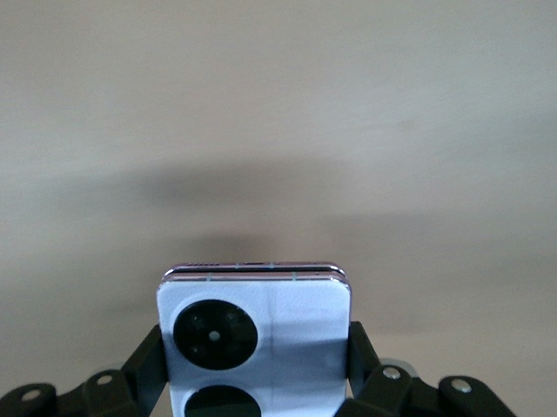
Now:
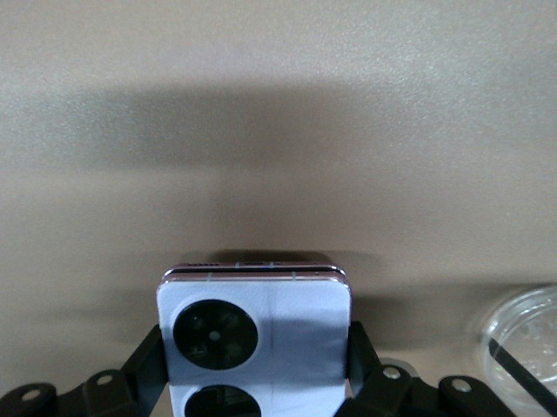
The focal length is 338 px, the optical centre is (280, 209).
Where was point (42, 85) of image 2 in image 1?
[508, 132]
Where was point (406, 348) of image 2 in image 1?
out of view
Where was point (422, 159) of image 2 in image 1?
out of view
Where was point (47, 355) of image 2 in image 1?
[461, 323]
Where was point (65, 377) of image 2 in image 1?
[471, 340]
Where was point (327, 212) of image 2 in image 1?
out of view
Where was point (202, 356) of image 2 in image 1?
moved
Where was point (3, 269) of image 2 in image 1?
[446, 258]
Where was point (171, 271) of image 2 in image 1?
on the gripper
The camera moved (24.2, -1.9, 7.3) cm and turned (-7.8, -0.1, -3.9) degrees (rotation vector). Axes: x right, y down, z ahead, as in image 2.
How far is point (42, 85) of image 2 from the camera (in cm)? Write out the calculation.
Match in image 1: (508, 132)
Lens distortion: small
Without the rotation = (508, 132) rotated by (7.8, 0.1, 3.9) degrees = (524, 98)
Parallax in x = 524 - 42 = 482 px
Pixels from centre = 524 - 280 = 244 px
Depth = (focal length * move right - pixels from centre * move ahead) / parallax = (338 * 24.2 - 244 * 7.3) / 482 = (8179.6 - 1781.2) / 482 = 6398.4 / 482 = 13.3 cm
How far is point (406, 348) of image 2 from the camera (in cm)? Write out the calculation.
Match in image 1: out of view, so can't triangulate
Estimated depth ~ 15.1 cm
